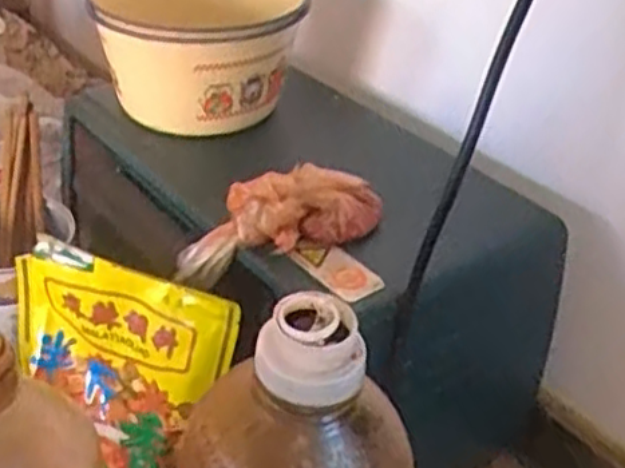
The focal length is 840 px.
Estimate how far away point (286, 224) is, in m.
0.490
